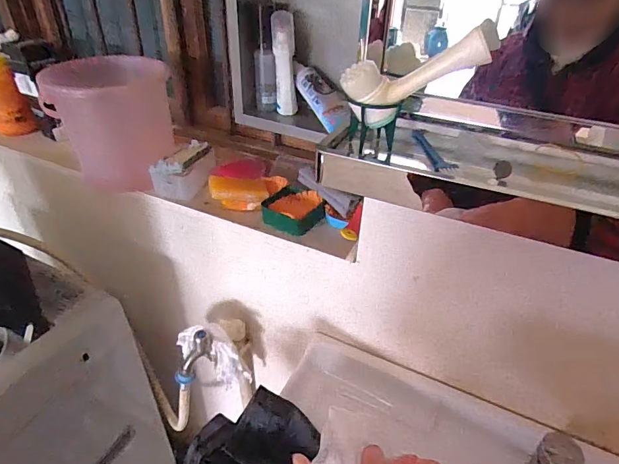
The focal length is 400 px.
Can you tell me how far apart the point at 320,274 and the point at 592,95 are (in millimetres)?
589

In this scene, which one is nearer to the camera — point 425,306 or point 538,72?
point 425,306

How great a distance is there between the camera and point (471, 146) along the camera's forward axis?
408 millimetres

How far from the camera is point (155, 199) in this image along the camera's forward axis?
25.61 inches

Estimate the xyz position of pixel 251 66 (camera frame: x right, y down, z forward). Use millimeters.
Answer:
(-82, -234, 566)

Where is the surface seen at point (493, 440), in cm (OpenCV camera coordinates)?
(27.1, 30.8, 58.1)

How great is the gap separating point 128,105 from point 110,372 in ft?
1.479

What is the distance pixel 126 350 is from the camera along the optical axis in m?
0.713

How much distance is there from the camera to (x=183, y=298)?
0.810 metres

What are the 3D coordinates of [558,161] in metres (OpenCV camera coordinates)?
(0.236, -0.067, 0.374)

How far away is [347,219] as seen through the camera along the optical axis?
60.4 centimetres

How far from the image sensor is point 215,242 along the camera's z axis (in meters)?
0.665

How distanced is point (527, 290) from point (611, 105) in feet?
1.532

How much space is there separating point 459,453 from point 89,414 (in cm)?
60.8

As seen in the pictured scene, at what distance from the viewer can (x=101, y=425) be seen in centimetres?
71.8

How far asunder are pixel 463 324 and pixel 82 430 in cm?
65.4

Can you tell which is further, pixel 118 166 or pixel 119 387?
pixel 119 387

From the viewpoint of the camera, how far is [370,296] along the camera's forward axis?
610 mm

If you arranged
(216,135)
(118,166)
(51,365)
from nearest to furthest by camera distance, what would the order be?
(51,365) < (118,166) < (216,135)

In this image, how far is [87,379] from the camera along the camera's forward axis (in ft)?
2.152

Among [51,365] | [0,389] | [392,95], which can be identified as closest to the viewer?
[392,95]

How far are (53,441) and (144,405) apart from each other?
0.183 metres

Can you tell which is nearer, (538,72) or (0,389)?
(0,389)
